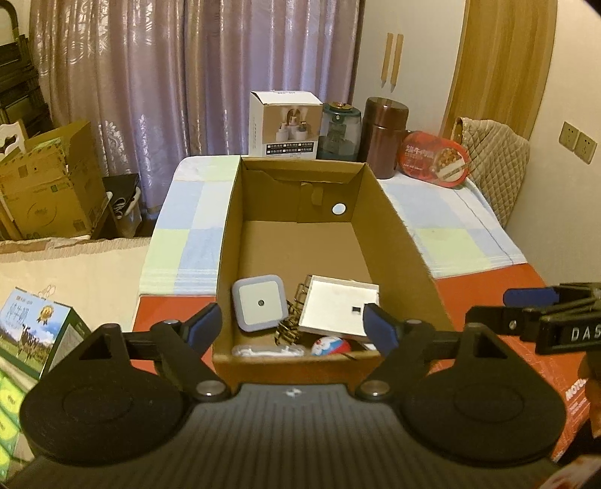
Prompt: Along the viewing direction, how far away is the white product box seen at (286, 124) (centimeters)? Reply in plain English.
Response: The range from the camera to the white product box seen at (286, 124) is 55.3cm.

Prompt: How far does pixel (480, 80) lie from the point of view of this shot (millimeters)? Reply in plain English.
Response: The z-distance from the camera to pixel (480, 80) is 626mm.

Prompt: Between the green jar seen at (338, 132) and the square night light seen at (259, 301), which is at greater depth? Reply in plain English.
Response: Comparing how far the green jar seen at (338, 132) and the square night light seen at (259, 301) are from the camera, the farther is the green jar.

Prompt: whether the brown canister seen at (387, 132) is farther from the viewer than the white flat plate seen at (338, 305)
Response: yes

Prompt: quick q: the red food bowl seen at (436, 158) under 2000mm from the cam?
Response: yes

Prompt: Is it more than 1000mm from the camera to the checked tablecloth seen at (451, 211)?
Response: no

